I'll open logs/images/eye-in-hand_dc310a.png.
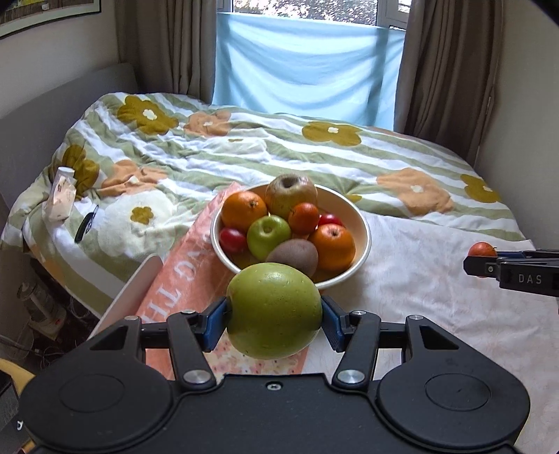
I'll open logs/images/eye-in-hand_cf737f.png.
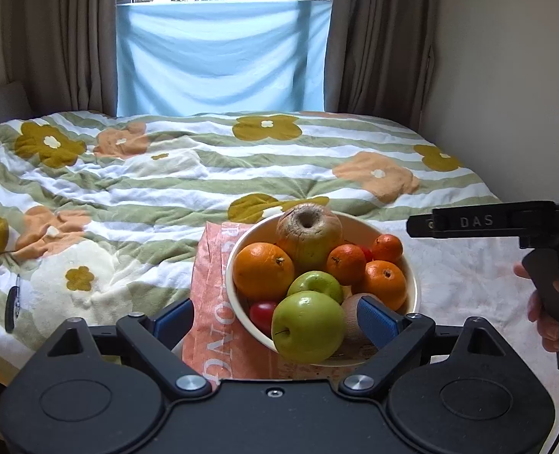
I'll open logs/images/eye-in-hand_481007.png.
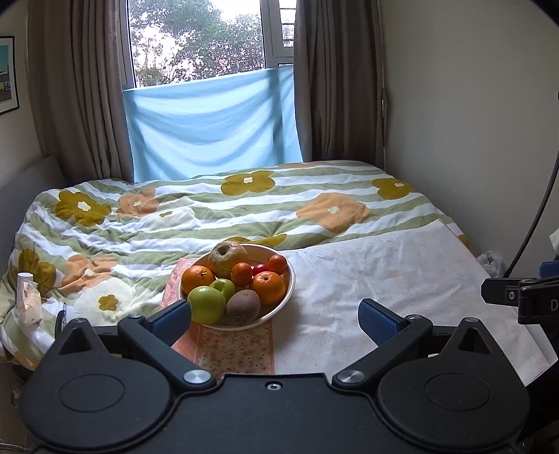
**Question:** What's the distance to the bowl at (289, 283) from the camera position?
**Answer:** Roughly 41.5 cm.

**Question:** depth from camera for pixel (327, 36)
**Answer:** Roughly 112.3 cm.

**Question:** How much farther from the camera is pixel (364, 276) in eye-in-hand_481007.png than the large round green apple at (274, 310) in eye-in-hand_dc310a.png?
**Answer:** 34.4 cm.

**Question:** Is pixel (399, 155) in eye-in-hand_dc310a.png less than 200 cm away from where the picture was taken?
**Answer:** Yes.

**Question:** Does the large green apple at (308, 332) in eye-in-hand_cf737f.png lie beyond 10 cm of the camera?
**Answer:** Yes.

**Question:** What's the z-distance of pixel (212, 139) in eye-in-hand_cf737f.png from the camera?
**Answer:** Roughly 96.4 cm.

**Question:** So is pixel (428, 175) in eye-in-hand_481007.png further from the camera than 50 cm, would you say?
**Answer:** Yes.

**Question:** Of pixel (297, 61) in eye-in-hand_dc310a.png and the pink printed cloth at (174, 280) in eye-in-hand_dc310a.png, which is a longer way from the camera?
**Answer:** Pixel (297, 61) in eye-in-hand_dc310a.png.

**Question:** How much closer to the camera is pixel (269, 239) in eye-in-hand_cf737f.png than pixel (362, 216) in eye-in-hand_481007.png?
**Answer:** 64.7 cm.

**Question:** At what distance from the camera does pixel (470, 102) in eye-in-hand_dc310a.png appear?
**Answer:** Roughly 98.9 cm.

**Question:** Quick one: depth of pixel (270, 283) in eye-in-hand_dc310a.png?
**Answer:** Roughly 12.1 cm.

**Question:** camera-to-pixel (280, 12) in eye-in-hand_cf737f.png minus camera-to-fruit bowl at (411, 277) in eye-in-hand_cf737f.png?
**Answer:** Roughly 87.5 cm.

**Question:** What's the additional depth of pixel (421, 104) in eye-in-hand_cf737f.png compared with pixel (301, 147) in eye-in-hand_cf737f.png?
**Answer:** Roughly 35.9 cm.

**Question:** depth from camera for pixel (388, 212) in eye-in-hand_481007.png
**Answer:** Roughly 95.6 cm.

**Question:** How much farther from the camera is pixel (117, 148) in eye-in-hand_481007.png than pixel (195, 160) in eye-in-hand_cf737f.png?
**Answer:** 50.3 cm.

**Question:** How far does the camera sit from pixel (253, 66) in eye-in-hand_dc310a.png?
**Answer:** Roughly 131.3 cm.

